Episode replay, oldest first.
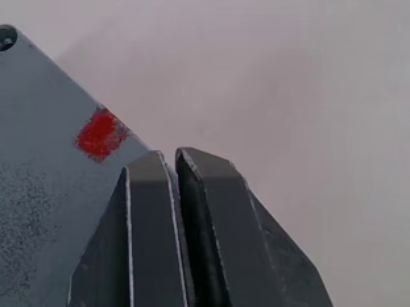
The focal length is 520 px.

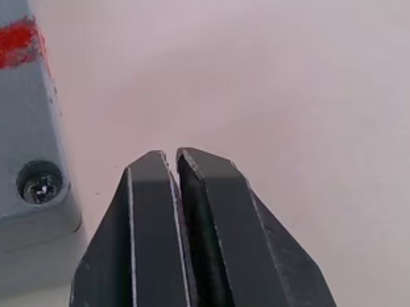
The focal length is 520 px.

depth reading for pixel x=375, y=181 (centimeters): 16.4
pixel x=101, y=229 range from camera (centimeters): 7.2
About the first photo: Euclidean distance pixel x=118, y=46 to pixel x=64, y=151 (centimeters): 9.7
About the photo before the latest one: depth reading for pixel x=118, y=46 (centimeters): 20.1
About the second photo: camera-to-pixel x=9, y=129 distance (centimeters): 8.9
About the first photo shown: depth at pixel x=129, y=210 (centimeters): 7.0
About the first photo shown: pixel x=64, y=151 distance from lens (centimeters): 11.3
